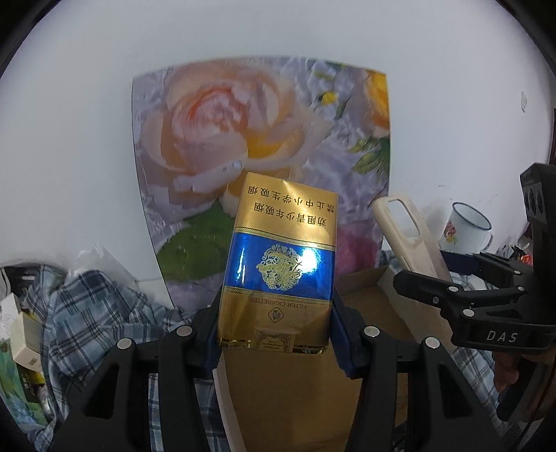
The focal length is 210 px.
I need the image direction: is the white enamel mug up or down from the blue plaid cloth at pixel 107,308 in this shot?
Answer:
up
Tell me whether the blue plaid cloth at pixel 107,308 has to head closer to the camera or farther from the camera to reach the gold cigarette pack.
Answer:
closer
Reply with right or left: which side of the white enamel mug is the gold cigarette pack on in the image?
Answer:
left
